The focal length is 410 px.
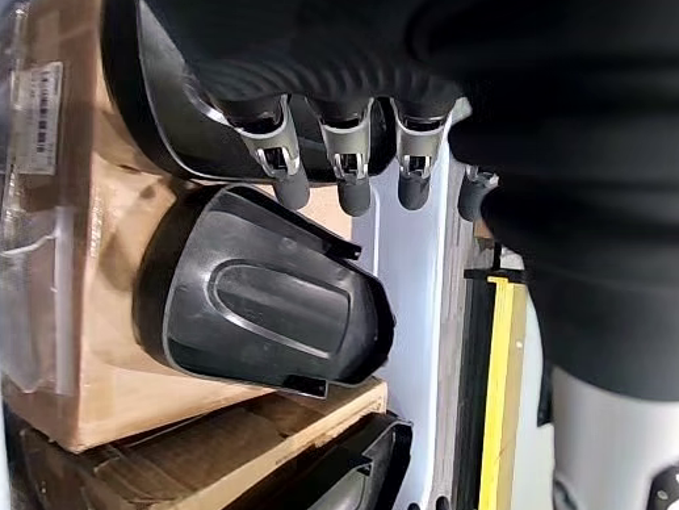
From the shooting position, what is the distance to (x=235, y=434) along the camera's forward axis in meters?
0.331

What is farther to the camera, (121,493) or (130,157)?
(130,157)

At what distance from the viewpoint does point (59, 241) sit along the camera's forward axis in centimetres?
28.1

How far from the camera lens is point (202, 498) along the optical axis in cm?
26.3

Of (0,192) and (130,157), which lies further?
(0,192)

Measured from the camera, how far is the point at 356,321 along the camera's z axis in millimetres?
425

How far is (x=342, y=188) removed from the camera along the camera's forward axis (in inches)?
7.18

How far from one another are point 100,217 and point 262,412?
207mm

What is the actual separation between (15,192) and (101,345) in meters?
0.131

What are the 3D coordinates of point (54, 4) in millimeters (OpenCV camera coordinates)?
(-195, -171, 318)

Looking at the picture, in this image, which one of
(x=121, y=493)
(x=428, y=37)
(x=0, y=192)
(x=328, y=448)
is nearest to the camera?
(x=428, y=37)

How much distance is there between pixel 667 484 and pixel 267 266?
0.310m

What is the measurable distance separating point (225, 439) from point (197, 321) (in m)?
0.101

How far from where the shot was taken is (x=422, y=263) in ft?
1.551

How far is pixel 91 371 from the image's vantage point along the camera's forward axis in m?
0.267

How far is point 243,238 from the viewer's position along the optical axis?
1.070 feet

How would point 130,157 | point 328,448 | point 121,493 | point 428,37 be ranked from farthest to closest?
point 328,448, point 130,157, point 121,493, point 428,37

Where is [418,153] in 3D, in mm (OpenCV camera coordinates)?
(29, -37, 153)

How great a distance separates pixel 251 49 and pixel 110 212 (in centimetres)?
23.5

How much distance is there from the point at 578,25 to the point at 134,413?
321 mm

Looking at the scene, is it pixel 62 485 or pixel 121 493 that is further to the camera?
pixel 62 485

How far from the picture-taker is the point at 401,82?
8.6 centimetres

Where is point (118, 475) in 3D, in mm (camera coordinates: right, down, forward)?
(-142, 143, 269)
